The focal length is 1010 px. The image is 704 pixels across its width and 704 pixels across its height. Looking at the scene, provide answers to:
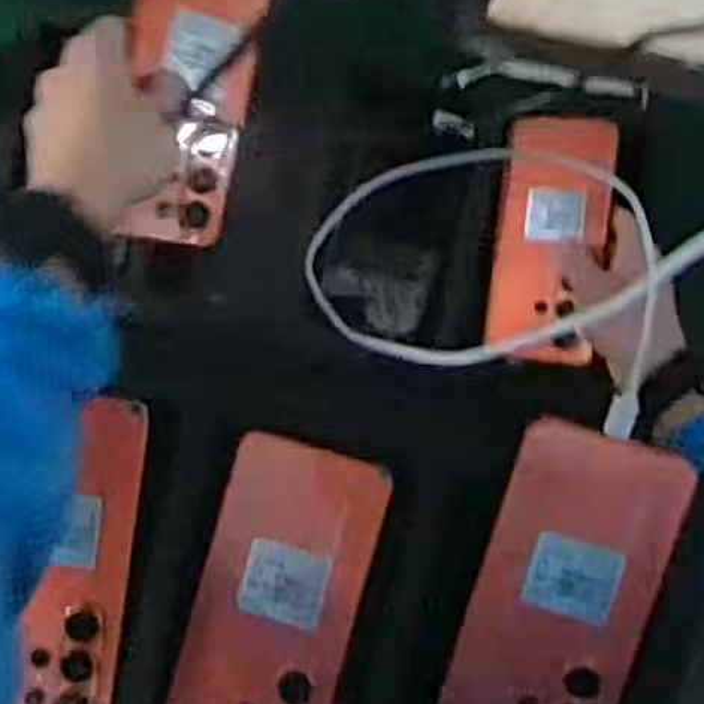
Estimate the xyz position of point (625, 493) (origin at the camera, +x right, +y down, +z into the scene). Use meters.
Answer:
(0.120, 0.062, 0.465)

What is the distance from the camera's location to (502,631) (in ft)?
1.581

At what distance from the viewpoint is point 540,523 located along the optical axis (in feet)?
1.546

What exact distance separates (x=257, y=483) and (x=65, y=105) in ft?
0.662

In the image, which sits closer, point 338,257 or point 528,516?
point 528,516

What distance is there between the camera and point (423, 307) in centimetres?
73.5

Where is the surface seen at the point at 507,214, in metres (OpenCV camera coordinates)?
(0.110, -0.099, 0.726)

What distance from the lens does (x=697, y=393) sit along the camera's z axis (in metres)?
0.577

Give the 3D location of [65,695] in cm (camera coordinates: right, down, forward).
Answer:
(-14.0, 16.6, 49.5)

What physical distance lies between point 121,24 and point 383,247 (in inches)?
11.56

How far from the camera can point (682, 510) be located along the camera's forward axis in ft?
1.515

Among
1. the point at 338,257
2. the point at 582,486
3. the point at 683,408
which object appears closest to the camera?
the point at 582,486

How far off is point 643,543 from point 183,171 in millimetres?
290

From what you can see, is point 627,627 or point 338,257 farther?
point 338,257

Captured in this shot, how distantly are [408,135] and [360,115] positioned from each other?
0.038 m

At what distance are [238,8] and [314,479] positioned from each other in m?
0.249

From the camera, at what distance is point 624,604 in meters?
0.474

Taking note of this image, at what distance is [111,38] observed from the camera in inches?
18.72

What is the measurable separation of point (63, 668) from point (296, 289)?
32.7 cm

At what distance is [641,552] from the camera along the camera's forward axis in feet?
1.539

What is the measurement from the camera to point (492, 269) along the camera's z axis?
0.737m

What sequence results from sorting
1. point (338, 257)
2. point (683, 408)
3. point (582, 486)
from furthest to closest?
point (338, 257)
point (683, 408)
point (582, 486)

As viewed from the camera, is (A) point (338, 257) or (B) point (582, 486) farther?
(A) point (338, 257)
